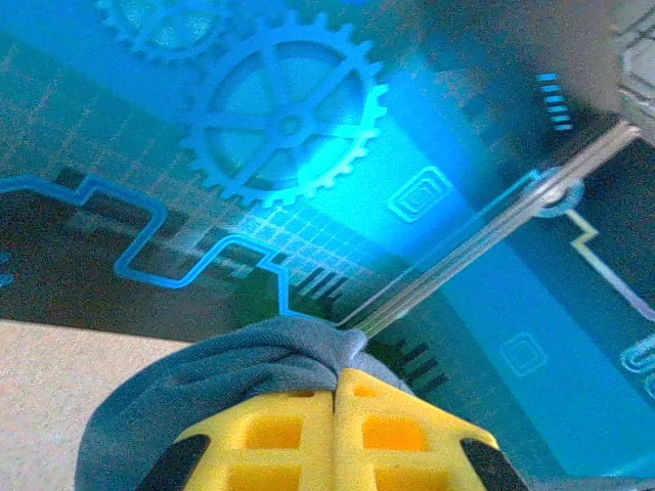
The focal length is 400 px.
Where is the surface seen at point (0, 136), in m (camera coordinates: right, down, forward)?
(-0.338, -0.112, 0.407)

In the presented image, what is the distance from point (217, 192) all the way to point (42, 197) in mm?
210

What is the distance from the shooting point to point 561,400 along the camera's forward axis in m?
0.768

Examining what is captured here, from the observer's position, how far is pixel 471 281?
945 mm

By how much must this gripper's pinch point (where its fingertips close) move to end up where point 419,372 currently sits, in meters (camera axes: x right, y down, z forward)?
(0.221, 0.276, 0.870)

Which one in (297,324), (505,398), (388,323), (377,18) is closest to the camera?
(297,324)

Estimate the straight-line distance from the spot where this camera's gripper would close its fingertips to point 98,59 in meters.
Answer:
0.435

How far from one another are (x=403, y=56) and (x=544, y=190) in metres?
0.528

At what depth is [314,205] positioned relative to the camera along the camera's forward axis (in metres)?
0.673

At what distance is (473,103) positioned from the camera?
63.6 cm

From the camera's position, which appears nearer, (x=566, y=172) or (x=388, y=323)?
(x=566, y=172)

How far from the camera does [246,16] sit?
0.416 meters

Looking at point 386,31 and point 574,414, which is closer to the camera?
point 386,31

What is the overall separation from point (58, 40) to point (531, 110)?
701mm

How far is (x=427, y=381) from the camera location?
94.5cm

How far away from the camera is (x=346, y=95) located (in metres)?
0.537

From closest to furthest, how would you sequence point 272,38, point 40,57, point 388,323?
point 40,57 < point 272,38 < point 388,323

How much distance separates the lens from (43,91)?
0.393 m

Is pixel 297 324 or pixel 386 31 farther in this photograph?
pixel 386 31

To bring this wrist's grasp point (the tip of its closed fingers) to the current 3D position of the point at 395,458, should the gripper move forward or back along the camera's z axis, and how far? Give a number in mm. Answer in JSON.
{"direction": "back", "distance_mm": 35}

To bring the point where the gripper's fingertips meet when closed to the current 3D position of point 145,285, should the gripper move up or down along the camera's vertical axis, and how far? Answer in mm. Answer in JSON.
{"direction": "down", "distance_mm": 33}

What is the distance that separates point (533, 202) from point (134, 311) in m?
0.844

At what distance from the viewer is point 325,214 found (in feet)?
2.299

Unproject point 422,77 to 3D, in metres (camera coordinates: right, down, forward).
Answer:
(0.134, -0.238, 0.561)

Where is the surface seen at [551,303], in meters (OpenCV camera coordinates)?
(0.467, 0.122, 0.826)

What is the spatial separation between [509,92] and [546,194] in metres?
0.323

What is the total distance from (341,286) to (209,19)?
611 mm
